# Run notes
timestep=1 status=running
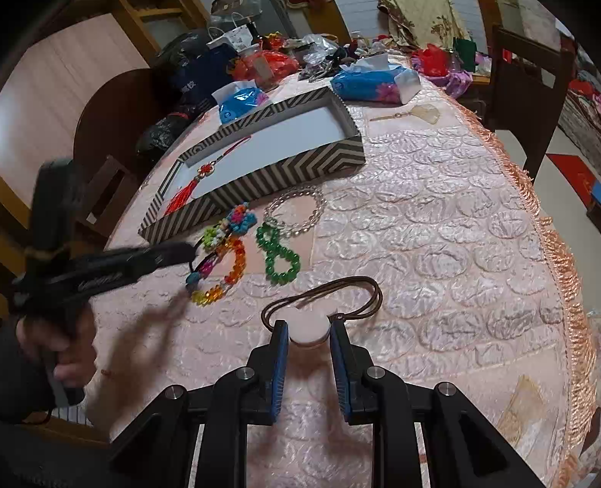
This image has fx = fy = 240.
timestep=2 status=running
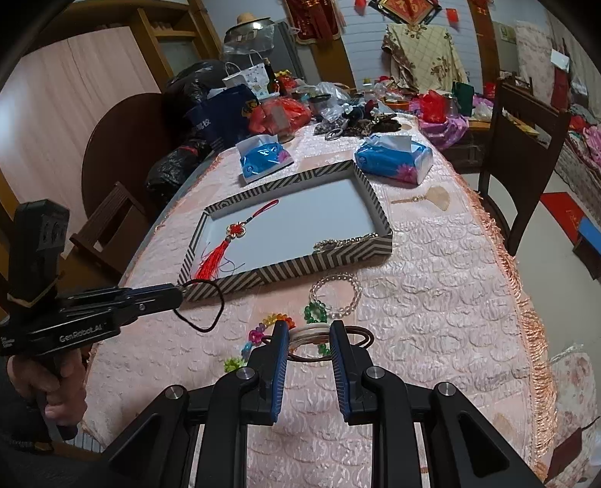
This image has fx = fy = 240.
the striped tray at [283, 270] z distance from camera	12 in.
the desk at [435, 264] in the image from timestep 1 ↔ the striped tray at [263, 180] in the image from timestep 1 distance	7 in.
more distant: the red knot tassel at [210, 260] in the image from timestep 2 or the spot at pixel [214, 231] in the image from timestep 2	The spot at pixel [214, 231] in the image from timestep 2.
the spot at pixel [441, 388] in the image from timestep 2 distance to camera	2 in.
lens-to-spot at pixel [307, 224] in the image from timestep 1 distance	8 in.
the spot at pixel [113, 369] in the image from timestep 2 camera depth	12 in.
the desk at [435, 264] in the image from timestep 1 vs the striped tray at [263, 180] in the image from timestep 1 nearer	The desk.
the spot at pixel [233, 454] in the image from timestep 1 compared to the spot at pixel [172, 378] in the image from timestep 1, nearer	The spot at pixel [233, 454] in the image from timestep 1.
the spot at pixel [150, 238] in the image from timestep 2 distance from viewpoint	23 in.
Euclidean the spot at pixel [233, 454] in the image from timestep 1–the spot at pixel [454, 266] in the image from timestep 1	7 in.
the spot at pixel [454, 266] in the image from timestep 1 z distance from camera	6 in.
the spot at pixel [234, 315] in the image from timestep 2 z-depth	12 in.
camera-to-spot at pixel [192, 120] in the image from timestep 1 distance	39 in.
